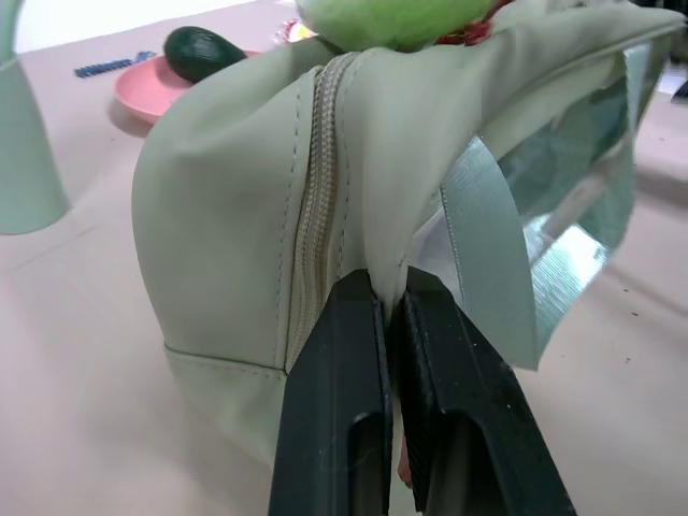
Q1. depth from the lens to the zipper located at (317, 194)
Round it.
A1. 0.10 m.

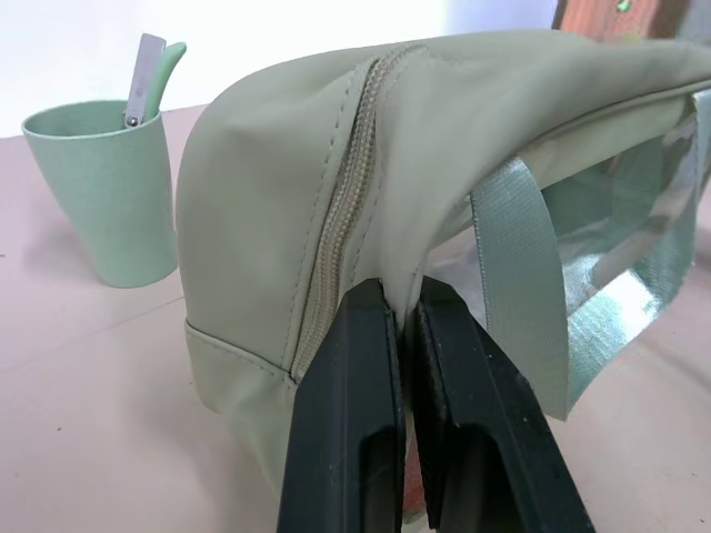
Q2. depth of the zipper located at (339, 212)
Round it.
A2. 0.10 m.

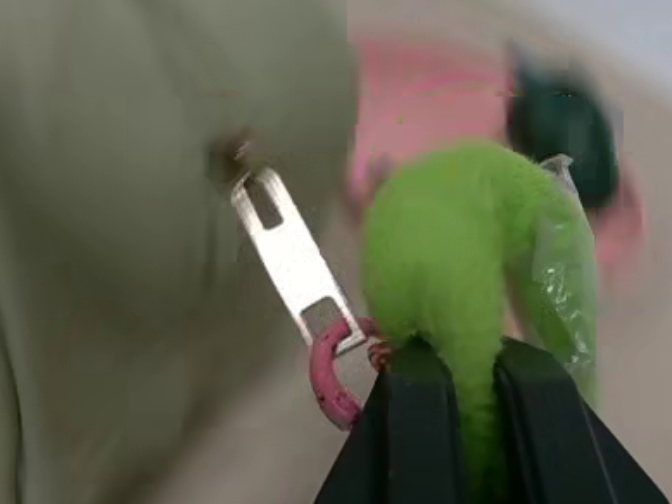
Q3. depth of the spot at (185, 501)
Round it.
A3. 0.20 m.

